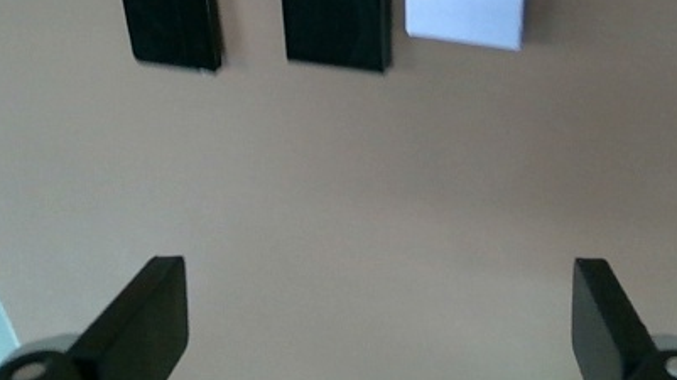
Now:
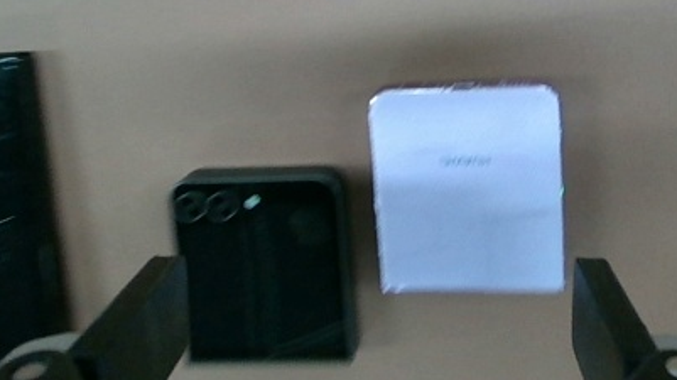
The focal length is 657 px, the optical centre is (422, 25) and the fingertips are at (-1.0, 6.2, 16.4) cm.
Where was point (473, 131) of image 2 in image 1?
out of view
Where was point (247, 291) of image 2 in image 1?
[324, 23]
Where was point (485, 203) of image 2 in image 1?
out of view
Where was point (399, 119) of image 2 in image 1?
out of view
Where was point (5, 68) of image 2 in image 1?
out of view
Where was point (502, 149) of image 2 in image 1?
out of view
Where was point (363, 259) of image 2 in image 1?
[396, 12]
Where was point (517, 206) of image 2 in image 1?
out of view
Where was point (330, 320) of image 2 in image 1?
[373, 47]
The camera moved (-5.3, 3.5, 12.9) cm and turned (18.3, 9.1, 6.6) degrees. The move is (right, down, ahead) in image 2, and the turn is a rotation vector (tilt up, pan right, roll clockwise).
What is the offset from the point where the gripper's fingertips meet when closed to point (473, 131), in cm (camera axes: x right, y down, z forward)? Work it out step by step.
In image 1: out of view, so can't triangulate
Depth by eye ≈ 25.9 cm
Right of the camera = (x − centre x) × depth ÷ focal length = (473 − 422) × 25.9 ÷ 657 = 2.0 cm
Down from the camera = (y − centre y) × depth ÷ focal length = (131 − 25) × 25.9 ÷ 657 = 4.2 cm
From the fingertips = (right, down, depth) − fingertips = (2.0, 4.2, 25.9) − (-1.0, 6.2, 16.4) = (3.0, -2.0, 9.5) cm
Is that point where the fingertips would close? no
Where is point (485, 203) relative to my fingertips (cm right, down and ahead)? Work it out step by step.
In image 1: out of view, so can't triangulate
Depth by eye ≈ 26.0 cm
Right of the camera = (x − centre x) × depth ÷ focal length = (485 − 422) × 26.0 ÷ 657 = 2.5 cm
Down from the camera = (y − centre y) × depth ÷ focal length = (203 − 25) × 26.0 ÷ 657 = 7.0 cm
From the fingertips = (right, down, depth) − fingertips = (2.5, 7.0, 26.0) − (-1.0, 6.2, 16.4) = (3.5, 0.8, 9.6) cm
Is that point where the fingertips would close? no
